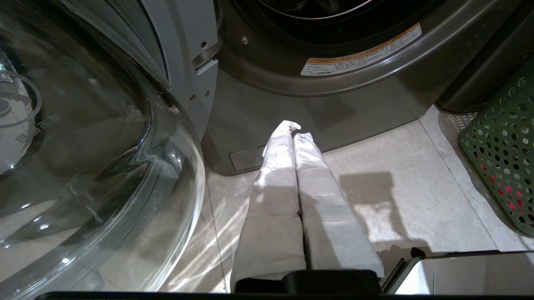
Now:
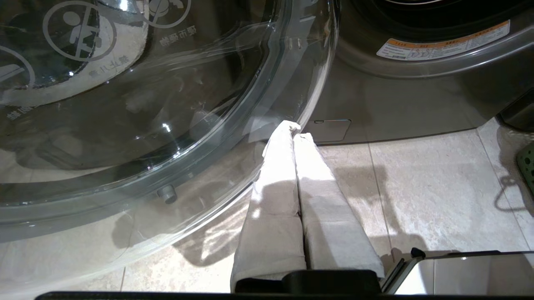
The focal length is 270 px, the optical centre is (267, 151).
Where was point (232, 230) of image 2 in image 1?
[197, 275]
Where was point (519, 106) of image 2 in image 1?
[451, 92]
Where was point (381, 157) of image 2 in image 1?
[335, 165]
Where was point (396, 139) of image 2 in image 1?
[346, 144]
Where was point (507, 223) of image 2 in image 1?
[462, 207]
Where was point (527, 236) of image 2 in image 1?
[481, 216]
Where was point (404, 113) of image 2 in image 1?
[346, 121]
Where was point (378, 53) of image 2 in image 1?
[302, 73]
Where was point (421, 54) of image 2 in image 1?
[345, 66]
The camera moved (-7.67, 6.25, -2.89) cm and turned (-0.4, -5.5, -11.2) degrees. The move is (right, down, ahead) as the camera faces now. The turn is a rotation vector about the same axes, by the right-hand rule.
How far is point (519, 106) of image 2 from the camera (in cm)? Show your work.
In image 1: (451, 92)
Lens distortion: small
With the camera's turn undone = (451, 92) rotated by (0.4, 5.5, 11.2) degrees = (501, 128)
Parallax in y = 128 - 106 = 22 px
Pixels from centre = 128 - 151 = -23 px
Depth = (focal length * move down - pixels from centre * move ahead) / parallax = (270 * 6.25 - (-23) * (-2.89)) / 22 = (1687.5 - 66.47) / 22 = 1621.03 / 22 = 73.7 cm
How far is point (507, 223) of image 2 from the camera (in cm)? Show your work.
In image 1: (462, 207)
Lens distortion: too large to triangulate
Estimated depth ≈ 68.6 cm
